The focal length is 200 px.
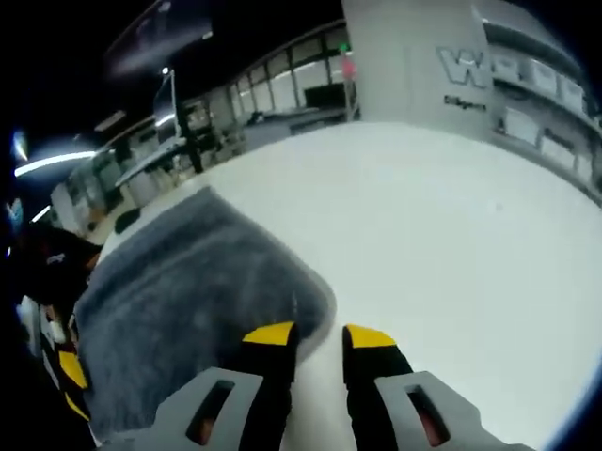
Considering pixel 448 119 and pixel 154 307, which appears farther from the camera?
pixel 448 119

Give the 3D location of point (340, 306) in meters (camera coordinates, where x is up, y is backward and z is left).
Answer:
(-0.054, -0.135, -0.020)

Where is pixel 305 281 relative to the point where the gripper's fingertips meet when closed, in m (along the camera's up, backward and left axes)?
(0.015, -0.030, 0.017)

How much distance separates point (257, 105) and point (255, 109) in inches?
4.84

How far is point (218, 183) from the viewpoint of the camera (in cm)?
41.4

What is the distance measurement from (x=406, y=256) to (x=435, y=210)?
0.306 ft

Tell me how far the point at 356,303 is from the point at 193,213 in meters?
0.309

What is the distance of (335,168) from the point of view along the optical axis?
0.359 meters

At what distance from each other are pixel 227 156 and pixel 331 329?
415.9 cm

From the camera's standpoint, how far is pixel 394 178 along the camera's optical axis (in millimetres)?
293

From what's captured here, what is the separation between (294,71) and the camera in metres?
3.094

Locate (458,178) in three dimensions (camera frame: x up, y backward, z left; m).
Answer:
(0.092, -0.270, -0.255)

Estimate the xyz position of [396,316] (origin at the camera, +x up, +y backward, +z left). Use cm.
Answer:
(-5.9, -12.0, -5.8)

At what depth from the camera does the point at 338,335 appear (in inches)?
4.62

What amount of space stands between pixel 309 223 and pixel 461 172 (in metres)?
0.314

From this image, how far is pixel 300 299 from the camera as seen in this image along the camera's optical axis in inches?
5.69

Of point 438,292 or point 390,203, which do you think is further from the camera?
point 390,203

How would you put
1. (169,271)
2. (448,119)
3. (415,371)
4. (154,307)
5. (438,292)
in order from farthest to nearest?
1. (448,119)
2. (169,271)
3. (154,307)
4. (438,292)
5. (415,371)

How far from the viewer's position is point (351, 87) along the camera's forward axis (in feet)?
7.453

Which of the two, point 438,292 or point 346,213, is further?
point 346,213

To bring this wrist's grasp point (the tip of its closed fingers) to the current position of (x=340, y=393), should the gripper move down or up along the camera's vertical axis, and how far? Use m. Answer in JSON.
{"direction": "down", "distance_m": 0.038}

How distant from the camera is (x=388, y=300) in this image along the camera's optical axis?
5.19 inches

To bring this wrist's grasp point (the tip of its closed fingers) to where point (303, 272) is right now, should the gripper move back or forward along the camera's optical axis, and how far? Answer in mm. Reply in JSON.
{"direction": "forward", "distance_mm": 39}

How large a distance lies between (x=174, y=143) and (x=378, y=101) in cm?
261.0

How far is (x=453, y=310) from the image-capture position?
110 mm

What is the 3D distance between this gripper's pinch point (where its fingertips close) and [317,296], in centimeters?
2.0

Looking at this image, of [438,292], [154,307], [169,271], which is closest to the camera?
[438,292]
